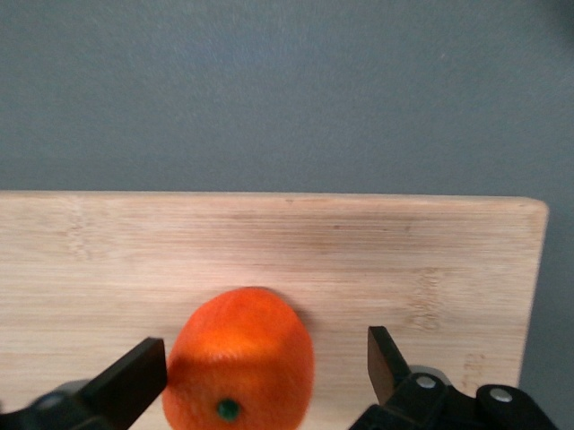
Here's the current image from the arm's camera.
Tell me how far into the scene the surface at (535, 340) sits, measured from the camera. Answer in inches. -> 7.9 in
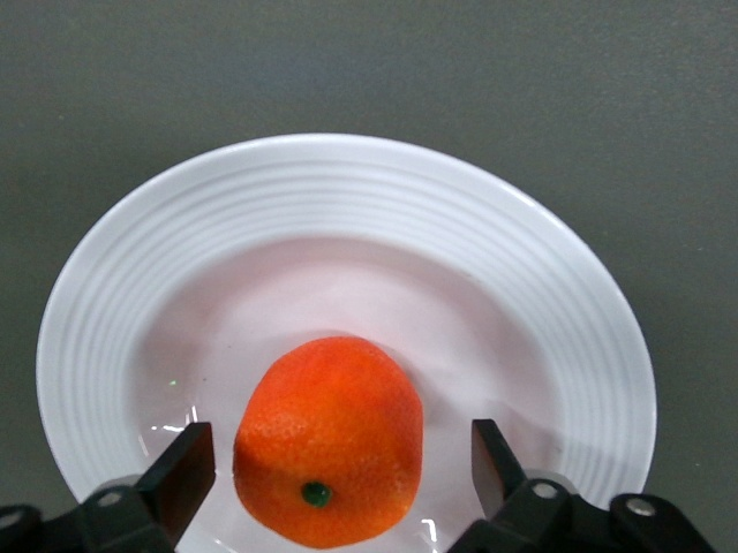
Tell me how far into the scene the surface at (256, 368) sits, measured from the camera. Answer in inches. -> 6.7 in
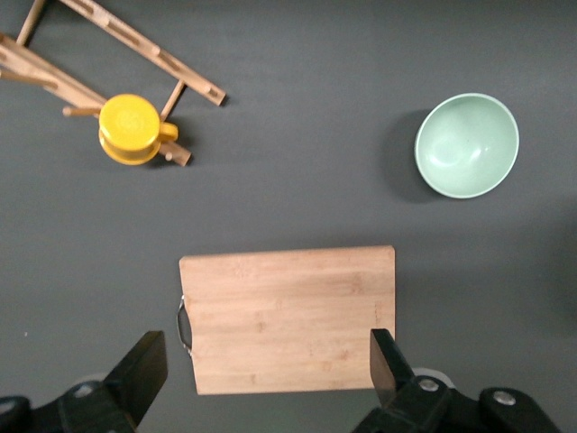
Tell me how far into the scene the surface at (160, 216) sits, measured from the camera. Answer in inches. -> 21.1 in
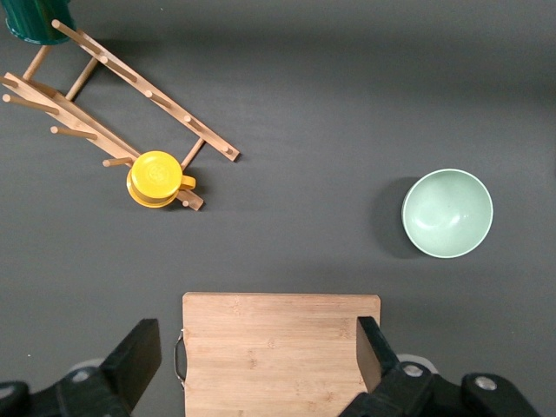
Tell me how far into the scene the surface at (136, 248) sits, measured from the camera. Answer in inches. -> 22.5 in
